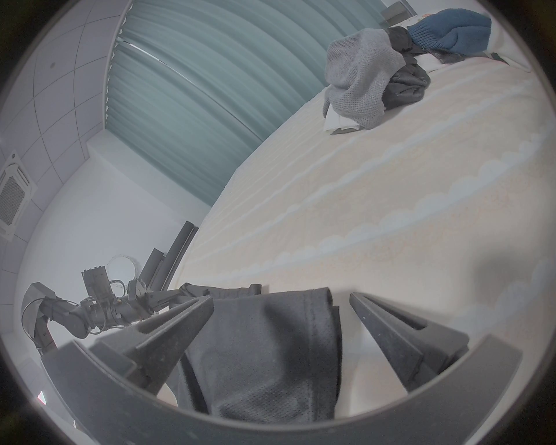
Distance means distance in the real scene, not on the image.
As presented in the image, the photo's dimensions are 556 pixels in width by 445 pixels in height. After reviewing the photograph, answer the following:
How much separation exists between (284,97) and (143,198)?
2.443 metres

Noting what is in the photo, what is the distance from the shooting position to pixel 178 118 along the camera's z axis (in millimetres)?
1301

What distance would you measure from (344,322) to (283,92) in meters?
1.469

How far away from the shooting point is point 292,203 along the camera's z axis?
0.218m

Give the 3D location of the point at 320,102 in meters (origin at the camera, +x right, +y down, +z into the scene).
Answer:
(0.183, -0.513, 0.523)

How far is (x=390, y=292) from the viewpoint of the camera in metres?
0.072

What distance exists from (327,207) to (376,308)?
11.3 cm

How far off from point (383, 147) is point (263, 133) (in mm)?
1458

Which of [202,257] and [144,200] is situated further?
[144,200]

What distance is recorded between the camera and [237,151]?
60.93 inches

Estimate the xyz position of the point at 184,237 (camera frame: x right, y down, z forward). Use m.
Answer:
(-1.464, 0.237, 2.124)

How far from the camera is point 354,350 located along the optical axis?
6.6 centimetres

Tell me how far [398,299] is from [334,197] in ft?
0.379

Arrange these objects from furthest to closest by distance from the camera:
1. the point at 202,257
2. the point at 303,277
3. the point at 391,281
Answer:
the point at 202,257 → the point at 303,277 → the point at 391,281

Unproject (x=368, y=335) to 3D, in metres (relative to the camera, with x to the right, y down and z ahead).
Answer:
(0.053, 0.066, 0.067)

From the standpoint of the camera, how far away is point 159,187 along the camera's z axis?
1989mm

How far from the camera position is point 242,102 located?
3.703 ft

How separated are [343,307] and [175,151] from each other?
2375 millimetres

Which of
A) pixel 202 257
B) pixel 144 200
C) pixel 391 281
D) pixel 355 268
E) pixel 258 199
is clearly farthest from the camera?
pixel 144 200

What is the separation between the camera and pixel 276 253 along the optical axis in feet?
0.592

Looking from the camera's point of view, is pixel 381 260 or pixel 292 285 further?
pixel 292 285

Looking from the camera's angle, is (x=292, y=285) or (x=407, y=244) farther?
(x=292, y=285)

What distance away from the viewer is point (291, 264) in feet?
0.495
